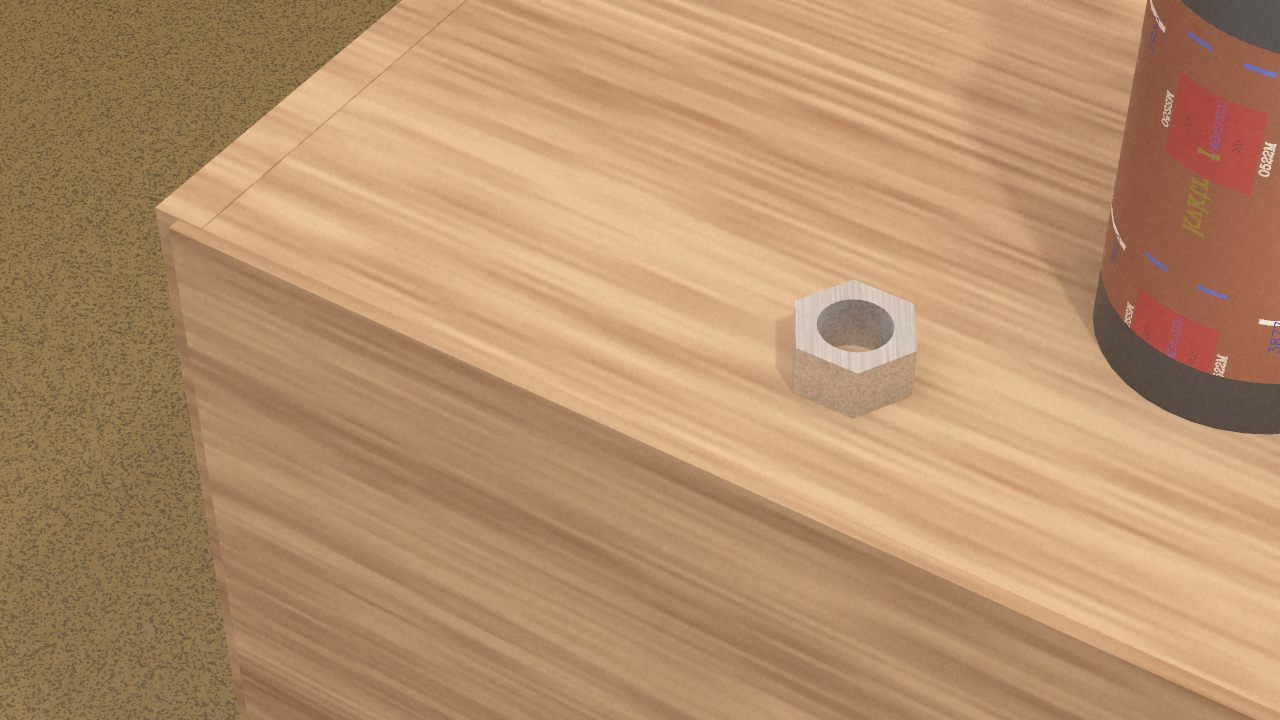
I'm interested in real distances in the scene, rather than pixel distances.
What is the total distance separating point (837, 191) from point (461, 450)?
108 millimetres

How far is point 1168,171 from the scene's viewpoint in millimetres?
507

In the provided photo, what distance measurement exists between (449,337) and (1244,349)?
17.0 cm

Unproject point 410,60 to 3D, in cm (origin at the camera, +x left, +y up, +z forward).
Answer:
(5.7, 7.5, 63.1)

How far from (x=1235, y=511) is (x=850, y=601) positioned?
81 millimetres

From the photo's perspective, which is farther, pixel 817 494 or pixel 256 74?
pixel 256 74

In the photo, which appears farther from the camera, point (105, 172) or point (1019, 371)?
point (105, 172)

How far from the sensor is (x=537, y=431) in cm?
55.4

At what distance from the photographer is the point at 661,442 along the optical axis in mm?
535

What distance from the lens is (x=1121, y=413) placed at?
542mm

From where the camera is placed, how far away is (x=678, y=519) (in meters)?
0.545

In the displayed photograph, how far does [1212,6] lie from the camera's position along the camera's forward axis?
47.7 centimetres

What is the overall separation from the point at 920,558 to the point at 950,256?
93 millimetres

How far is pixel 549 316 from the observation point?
56.4cm

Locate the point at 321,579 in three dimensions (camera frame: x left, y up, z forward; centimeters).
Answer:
(8.1, -5.6, 64.2)

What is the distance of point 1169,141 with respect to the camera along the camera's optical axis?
504mm

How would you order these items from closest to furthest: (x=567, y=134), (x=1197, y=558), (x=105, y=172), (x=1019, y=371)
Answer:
1. (x=1197, y=558)
2. (x=1019, y=371)
3. (x=567, y=134)
4. (x=105, y=172)
